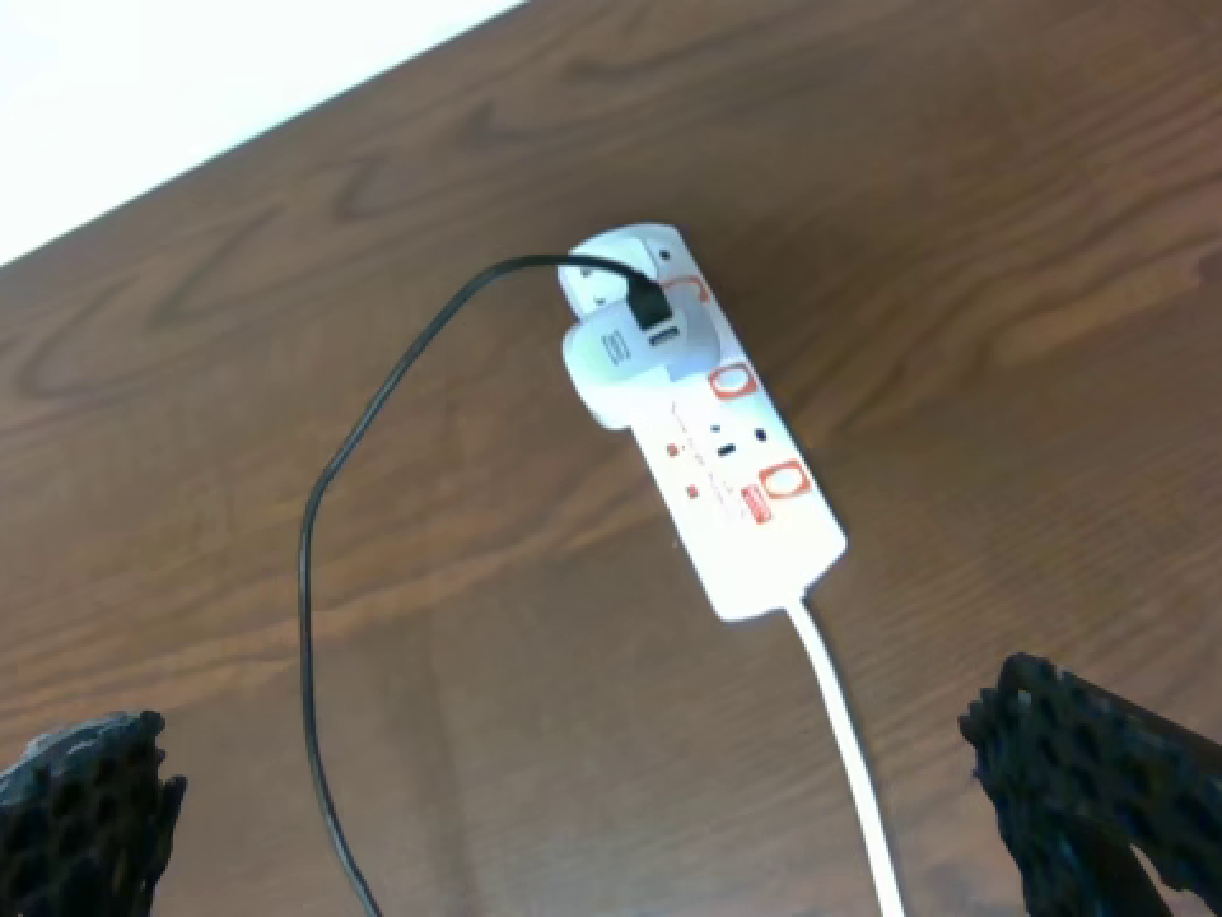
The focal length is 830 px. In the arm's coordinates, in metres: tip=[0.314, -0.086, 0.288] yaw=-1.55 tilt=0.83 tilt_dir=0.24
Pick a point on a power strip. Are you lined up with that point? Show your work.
Power strip: at (754, 518)
Where the gripper would land if it went straight down: (701, 777)
Error right in the picture ~ 0.032 m
Error up in the picture ~ 0.109 m
Picture right, in the arm's axes = (cos(yaw), sin(yaw)) = (cos(-1.55), sin(-1.55)) = (0.021, -1.000)
Picture up, in the arm's axes = (-sin(yaw), cos(yaw)) = (1.000, 0.021)
Move = error right * picture right + error up * picture up = 0.032 * (0.021, -1.000) + 0.109 * (1.000, 0.021) = (0.110, -0.030) m
Target = tip + move = (0.314, -0.086) + (0.110, -0.030) = (0.424, -0.116) m
Distance to move = sqrt(0.110**2 + (-0.030)**2) = 0.114 m
Lined up (within 0.02 m)? 0.114 >= 0.02, so no
